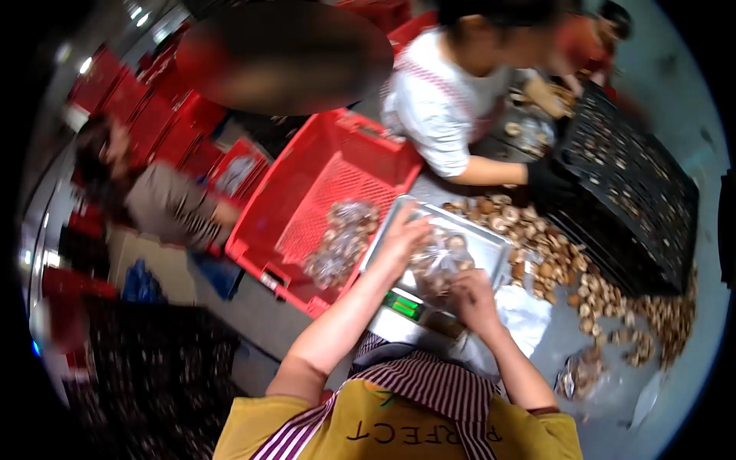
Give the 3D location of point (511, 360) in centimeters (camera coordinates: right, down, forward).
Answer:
(24.3, 23.5, 32.7)

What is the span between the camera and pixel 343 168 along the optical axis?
102.9 cm

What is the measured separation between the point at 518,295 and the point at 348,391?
0.52m

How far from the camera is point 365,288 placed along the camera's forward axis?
0.40 m

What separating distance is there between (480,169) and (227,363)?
75.58 inches

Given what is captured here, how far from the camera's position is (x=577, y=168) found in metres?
0.36

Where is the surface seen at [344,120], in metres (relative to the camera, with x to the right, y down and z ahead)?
(-0.113, -0.377, 0.745)

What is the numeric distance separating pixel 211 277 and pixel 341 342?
1871 millimetres

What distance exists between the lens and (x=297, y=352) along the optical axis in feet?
1.12

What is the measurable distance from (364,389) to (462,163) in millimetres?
523

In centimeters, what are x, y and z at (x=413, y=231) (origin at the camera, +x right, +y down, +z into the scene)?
(6.9, 0.3, 45.2)

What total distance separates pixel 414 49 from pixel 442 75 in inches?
3.27

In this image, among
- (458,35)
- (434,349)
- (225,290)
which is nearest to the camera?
(458,35)

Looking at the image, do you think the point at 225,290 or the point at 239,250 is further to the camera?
the point at 225,290

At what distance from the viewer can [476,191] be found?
69.4 centimetres

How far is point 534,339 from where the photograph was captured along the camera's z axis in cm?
53.5

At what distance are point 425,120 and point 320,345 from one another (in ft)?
1.51

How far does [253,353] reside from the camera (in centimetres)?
132.4

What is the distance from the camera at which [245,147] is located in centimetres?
158.2

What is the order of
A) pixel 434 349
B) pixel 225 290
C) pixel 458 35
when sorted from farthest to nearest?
pixel 225 290, pixel 434 349, pixel 458 35

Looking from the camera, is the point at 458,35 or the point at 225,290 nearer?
the point at 458,35

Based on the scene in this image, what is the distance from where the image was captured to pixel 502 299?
54.8cm
